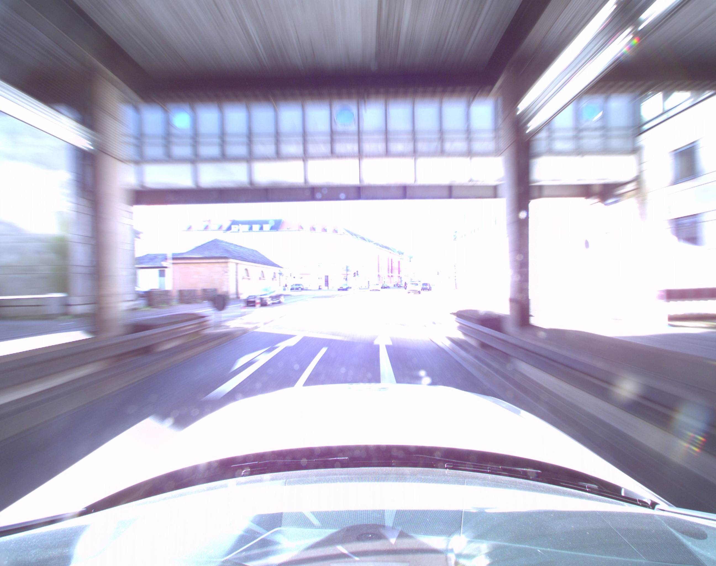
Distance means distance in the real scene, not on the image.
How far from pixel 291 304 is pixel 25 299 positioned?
11729mm

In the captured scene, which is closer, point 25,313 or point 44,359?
point 44,359

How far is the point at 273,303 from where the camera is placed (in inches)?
764

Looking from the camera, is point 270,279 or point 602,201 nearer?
point 602,201

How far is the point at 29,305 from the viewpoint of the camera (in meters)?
11.2

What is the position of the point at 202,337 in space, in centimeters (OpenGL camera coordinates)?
(-426, -146, -709)

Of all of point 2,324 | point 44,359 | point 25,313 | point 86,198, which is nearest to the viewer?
point 44,359

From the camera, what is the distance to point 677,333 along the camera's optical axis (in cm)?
610

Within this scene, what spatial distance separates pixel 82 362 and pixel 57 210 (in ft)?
39.3

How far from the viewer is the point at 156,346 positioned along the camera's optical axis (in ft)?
18.5

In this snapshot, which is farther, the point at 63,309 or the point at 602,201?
the point at 602,201

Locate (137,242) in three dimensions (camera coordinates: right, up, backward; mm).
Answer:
(-12270, 2095, -14579)

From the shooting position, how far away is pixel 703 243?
9.44 metres

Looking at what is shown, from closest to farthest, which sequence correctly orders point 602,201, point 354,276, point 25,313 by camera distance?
point 25,313, point 602,201, point 354,276

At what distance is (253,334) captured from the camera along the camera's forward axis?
833 cm

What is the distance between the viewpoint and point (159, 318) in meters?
6.25

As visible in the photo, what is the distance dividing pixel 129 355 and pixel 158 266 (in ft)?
117

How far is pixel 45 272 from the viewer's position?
1124 cm

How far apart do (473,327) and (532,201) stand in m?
2.66

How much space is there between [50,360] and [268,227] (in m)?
69.9

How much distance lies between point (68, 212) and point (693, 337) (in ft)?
67.5

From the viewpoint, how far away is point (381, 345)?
6.43 meters

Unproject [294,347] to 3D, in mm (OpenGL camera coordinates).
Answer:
(-1639, -1557, -6362)
